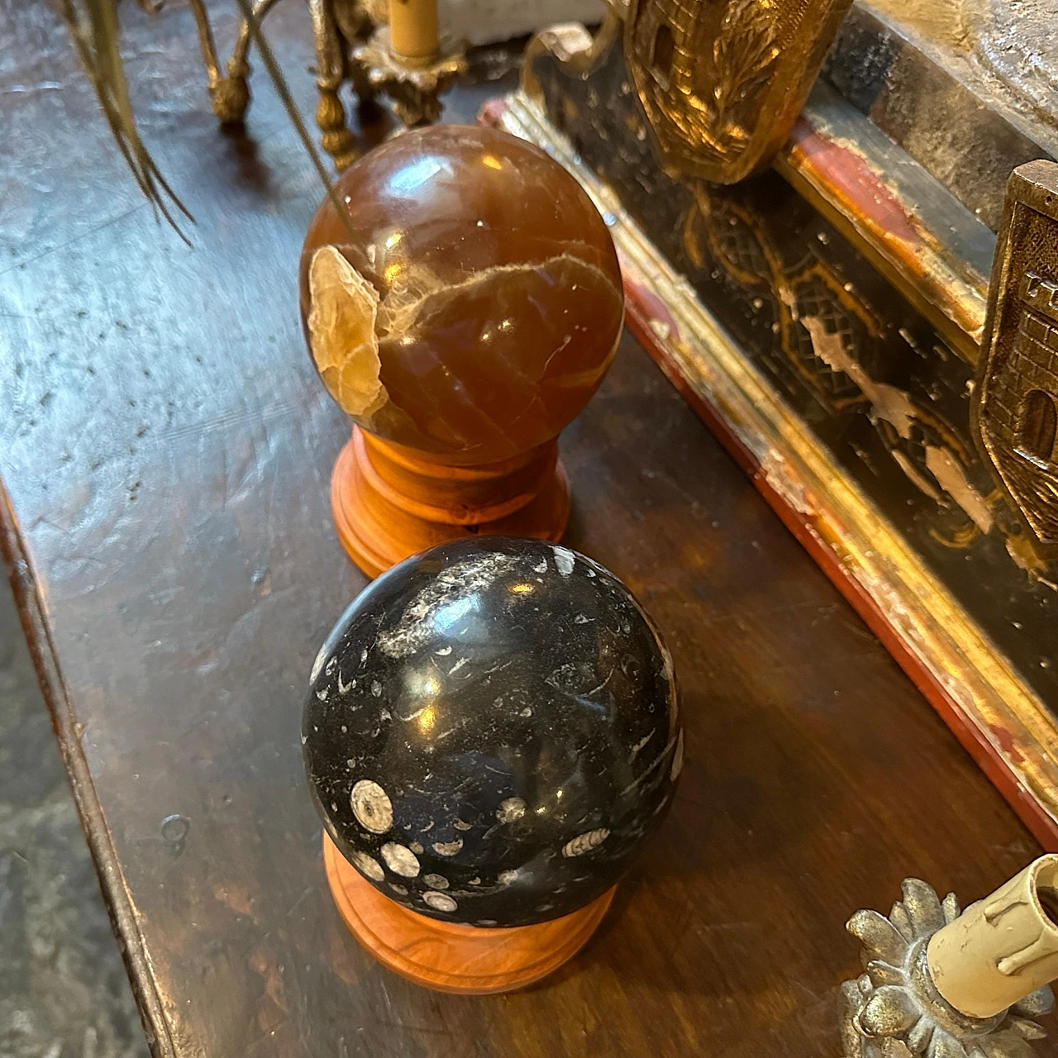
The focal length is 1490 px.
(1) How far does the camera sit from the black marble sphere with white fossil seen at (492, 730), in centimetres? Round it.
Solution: about 38 centimetres
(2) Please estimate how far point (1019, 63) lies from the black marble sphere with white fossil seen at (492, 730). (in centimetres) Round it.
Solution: about 28 centimetres
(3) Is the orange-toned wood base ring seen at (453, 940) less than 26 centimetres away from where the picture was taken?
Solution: nope
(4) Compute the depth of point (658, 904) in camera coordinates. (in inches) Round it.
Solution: about 19 inches
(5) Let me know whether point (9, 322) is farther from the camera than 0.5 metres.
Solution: yep
